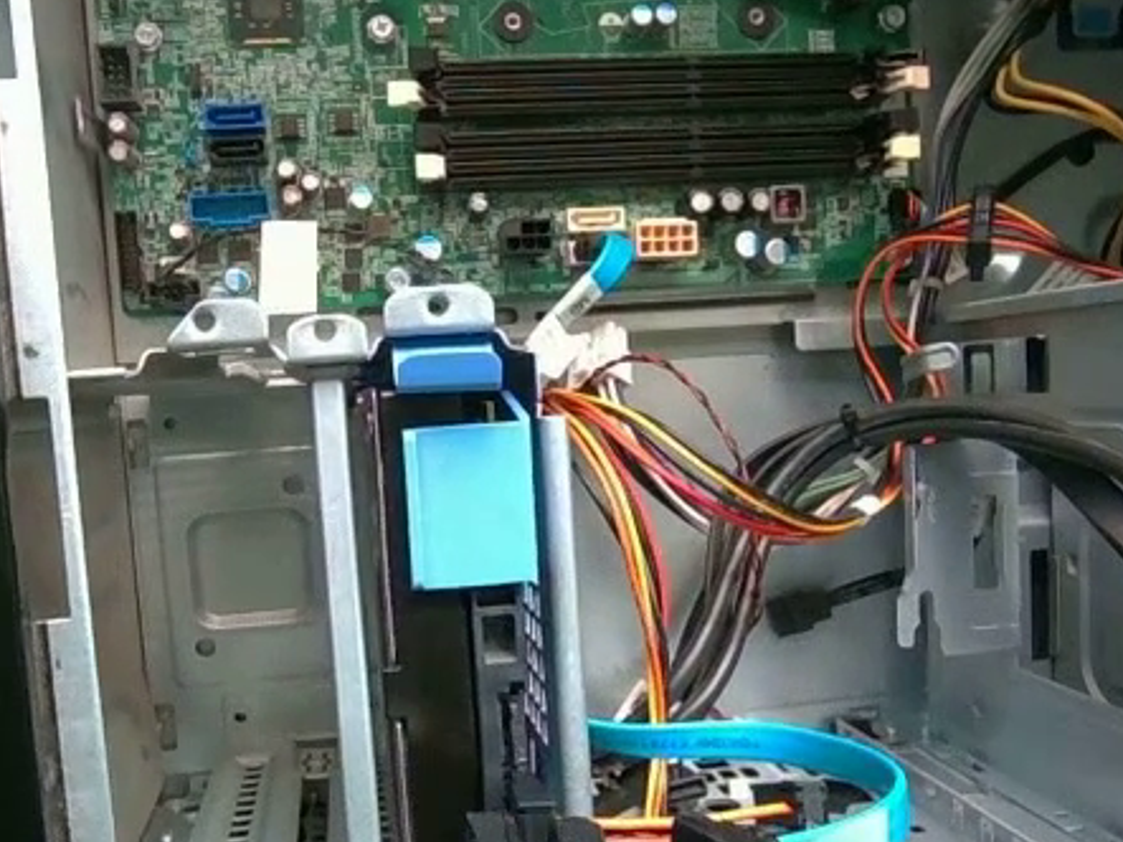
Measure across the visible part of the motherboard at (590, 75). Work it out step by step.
Physical size: about 23.3 cm
Edges: (98, 85), (914, 70)
Apparent size = sqrt((914 - 98)^2 + (85 - 70)^2) = 816 px
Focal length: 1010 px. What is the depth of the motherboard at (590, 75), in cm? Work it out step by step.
Depth = focal length * physical size / apparent size = 1010 * 23.3 / 816 = 28.8 cm
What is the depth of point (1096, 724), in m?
0.252
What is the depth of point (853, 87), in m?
0.300
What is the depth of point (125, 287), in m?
0.283
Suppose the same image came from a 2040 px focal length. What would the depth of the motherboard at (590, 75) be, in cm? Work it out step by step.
Depth = focal length * physical size / apparent size = 2040 * 23.3 / 816 = 58.2 cm
